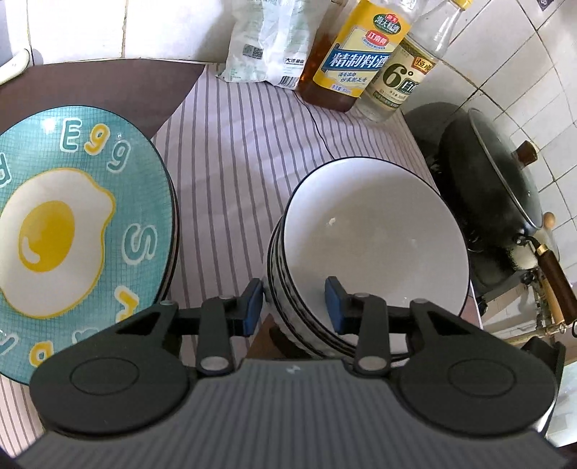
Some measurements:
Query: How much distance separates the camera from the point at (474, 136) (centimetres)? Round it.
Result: Depth: 31 cm.
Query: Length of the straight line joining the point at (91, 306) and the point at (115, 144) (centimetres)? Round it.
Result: About 12 cm, straight-line.
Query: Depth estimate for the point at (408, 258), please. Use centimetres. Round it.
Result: Roughly 18 cm.
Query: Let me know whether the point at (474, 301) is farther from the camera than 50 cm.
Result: No
